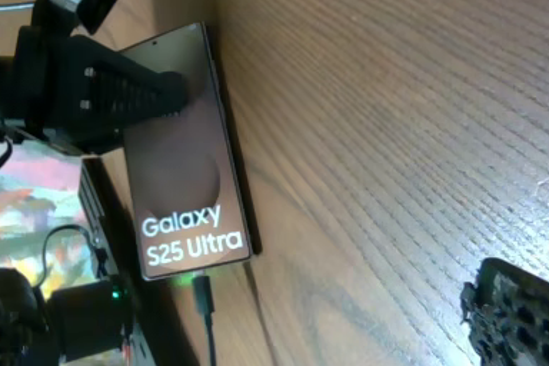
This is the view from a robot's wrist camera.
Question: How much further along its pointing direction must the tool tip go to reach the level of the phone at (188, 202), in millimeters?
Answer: 184 millimeters

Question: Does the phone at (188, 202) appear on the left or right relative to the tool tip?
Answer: left

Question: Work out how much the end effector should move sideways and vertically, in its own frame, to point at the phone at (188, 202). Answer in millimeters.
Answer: left by 24 millimeters and down by 87 millimeters

